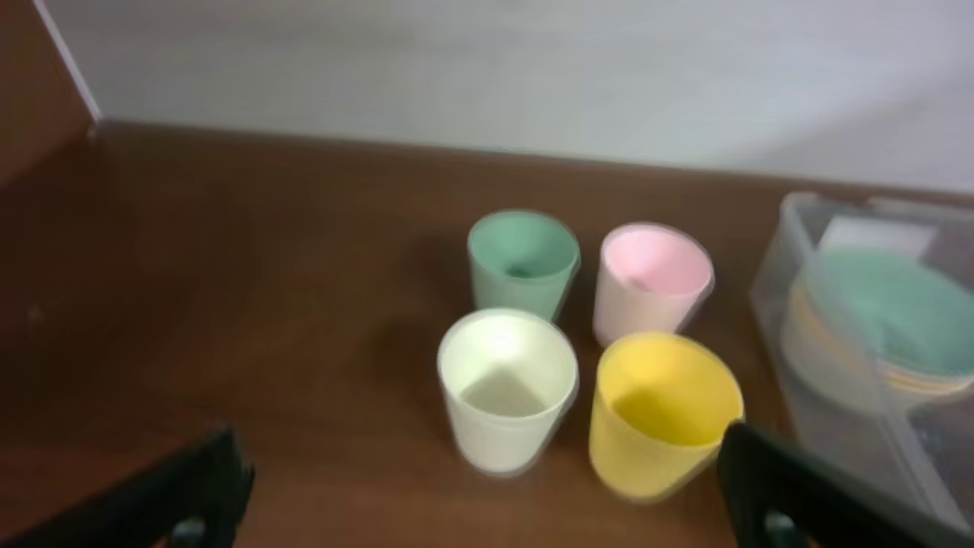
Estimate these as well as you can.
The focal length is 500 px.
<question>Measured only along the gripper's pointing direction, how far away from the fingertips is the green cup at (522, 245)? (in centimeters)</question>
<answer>29.1 cm in the pointing direction.</answer>
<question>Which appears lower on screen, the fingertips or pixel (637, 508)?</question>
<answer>In the photo, pixel (637, 508) appears lower than the fingertips.</answer>
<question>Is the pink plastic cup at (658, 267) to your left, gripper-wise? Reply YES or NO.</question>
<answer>NO.</answer>
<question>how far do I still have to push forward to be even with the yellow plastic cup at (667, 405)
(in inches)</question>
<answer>7.0 in.</answer>
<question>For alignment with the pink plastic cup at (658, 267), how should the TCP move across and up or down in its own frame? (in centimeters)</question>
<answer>The sideways and vertical offset from the gripper's axis to the pink plastic cup at (658, 267) is 13.1 cm to the right and 9.0 cm down.</answer>
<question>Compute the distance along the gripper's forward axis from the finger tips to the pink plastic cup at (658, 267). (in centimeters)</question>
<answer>About 27.5 cm.</answer>
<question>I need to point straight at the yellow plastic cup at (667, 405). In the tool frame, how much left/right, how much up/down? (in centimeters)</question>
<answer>The in-plane displacement from the gripper axis to the yellow plastic cup at (667, 405) amounts to 11.5 cm to the right and 14.3 cm down.</answer>
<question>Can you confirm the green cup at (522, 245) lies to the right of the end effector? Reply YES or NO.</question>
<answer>YES.</answer>
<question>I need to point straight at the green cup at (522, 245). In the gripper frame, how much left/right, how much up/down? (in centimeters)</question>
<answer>The alignment correction needed for the green cup at (522, 245) in gripper coordinates is 2.6 cm to the right and 7.9 cm down.</answer>
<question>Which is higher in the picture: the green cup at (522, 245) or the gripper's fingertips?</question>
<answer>The green cup at (522, 245) is higher in the picture.</answer>
